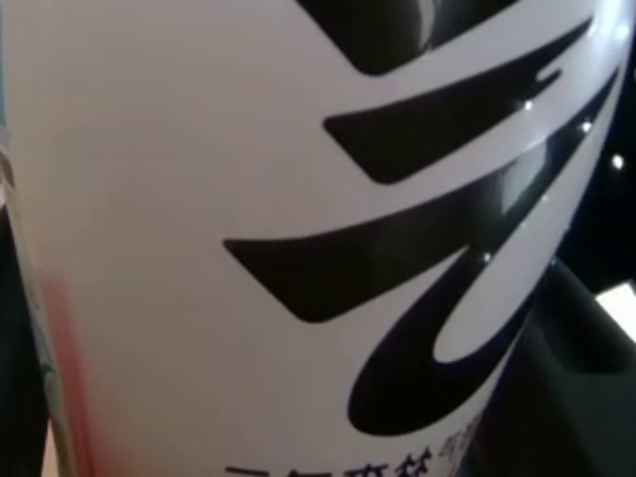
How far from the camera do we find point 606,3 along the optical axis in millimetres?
64

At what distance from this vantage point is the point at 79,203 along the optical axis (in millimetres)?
60

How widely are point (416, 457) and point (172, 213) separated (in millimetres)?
42

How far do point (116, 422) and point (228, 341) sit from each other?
0.059ft

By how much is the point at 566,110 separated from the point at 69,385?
5.8cm

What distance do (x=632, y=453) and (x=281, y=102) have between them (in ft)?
0.171

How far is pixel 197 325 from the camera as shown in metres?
0.065

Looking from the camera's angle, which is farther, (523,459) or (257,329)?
(523,459)

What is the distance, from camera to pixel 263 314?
0.211 feet

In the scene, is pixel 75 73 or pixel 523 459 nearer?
pixel 75 73

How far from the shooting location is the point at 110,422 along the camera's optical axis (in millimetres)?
73

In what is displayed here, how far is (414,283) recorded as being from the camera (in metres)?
0.067

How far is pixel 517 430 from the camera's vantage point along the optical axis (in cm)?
9.1

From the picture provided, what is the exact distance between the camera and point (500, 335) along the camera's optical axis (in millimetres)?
79

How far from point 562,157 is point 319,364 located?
0.101 feet

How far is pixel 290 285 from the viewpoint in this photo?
0.207ft

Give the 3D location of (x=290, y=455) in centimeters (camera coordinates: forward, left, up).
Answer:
(7.4, 0.3, -2.3)

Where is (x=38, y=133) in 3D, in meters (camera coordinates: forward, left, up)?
(0.058, 0.025, 0.009)

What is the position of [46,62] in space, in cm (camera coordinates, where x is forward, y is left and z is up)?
(5.5, 2.3, 1.5)
